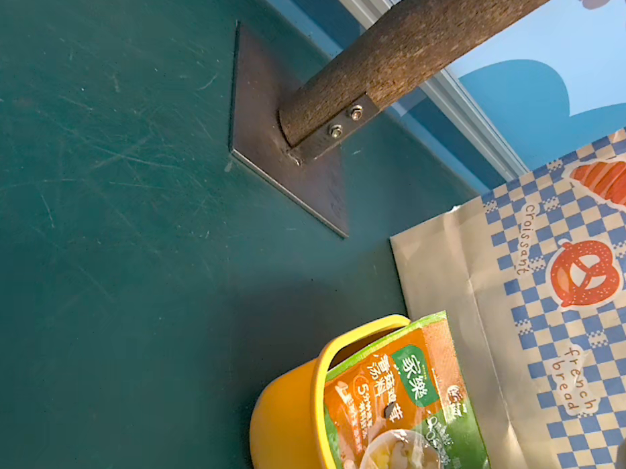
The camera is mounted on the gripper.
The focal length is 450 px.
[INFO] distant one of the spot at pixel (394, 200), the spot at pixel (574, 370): The spot at pixel (394, 200).
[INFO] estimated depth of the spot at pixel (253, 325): 10.8 inches.
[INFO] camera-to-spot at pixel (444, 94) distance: 22.9 inches.
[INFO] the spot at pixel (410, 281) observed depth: 17.9 inches.
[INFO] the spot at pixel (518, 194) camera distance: 16.5 inches.
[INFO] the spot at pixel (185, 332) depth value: 9.2 inches.
